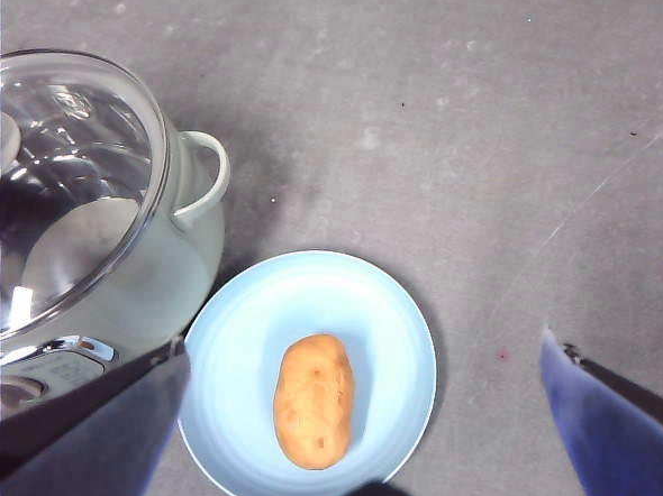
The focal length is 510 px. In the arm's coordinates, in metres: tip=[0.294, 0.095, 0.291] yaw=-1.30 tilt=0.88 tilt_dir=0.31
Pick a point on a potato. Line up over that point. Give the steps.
Potato: pixel (316, 384)
Going straight down, the gripper lands at: (381, 471)
Offset right in the picture: about -0.044 m
Offset up in the picture: about 0.051 m
Picture right, in the arm's axes = (cos(yaw), sin(yaw)) = (cos(-1.30), sin(-1.30)) = (0.267, -0.964)
Picture up, in the arm's axes = (-sin(yaw), cos(yaw)) = (0.964, 0.267)
Move = offset right * picture right + offset up * picture up = -0.044 * (0.267, -0.964) + 0.051 * (0.964, 0.267) = (0.037, 0.056) m
New position = tip + move = (0.294, 0.095) + (0.037, 0.056) = (0.331, 0.151) m
Length of the move = sqrt(0.037^2 + 0.056^2) = 0.067 m
Lined up to begin with (within 0.02 m)? 0.067 >= 0.02, so no
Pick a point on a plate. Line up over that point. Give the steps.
Plate: pixel (296, 295)
Going straight down, the gripper lands at: (381, 471)
Offset right in the picture: about -0.072 m
Offset up in the picture: about 0.138 m
Picture right, in the arm's axes = (cos(yaw), sin(yaw)) = (cos(-1.30), sin(-1.30)) = (0.267, -0.964)
Picture up, in the arm's axes = (-sin(yaw), cos(yaw)) = (0.964, 0.267)
Move = offset right * picture right + offset up * picture up = -0.072 * (0.267, -0.964) + 0.138 * (0.964, 0.267) = (0.114, 0.106) m
New position = tip + move = (0.294, 0.095) + (0.114, 0.106) = (0.408, 0.201) m
Length of the move = sqrt(0.114^2 + 0.106^2) = 0.156 m
Lined up to begin with (within 0.02 m)? 0.156 >= 0.02, so no
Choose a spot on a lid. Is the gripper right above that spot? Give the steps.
Lid: pixel (83, 166)
Going straight down, the gripper lands at: (381, 471)
Offset right in the picture: about -0.266 m
Offset up in the picture: about 0.248 m
Picture right, in the arm's axes = (cos(yaw), sin(yaw)) = (cos(-1.30), sin(-1.30)) = (0.267, -0.964)
Picture up, in the arm's axes = (-sin(yaw), cos(yaw)) = (0.964, 0.267)
Move = offset right * picture right + offset up * picture up = -0.266 * (0.267, -0.964) + 0.248 * (0.964, 0.267) = (0.168, 0.323) m
New position = tip + move = (0.294, 0.095) + (0.168, 0.323) = (0.462, 0.418) m
Length of the move = sqrt(0.168^2 + 0.323^2) = 0.364 m
Lined up (within 0.02 m)? 0.364 >= 0.02, so no
